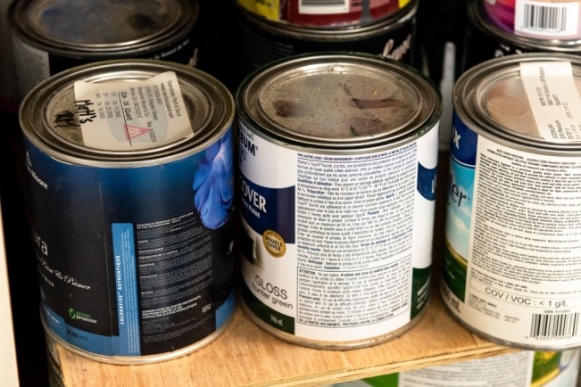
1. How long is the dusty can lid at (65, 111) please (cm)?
10.8 centimeters
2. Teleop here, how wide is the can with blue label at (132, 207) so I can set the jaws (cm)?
10.1 centimeters
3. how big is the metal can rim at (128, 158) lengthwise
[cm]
10.6 centimeters
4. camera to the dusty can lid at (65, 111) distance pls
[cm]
70.1 centimeters
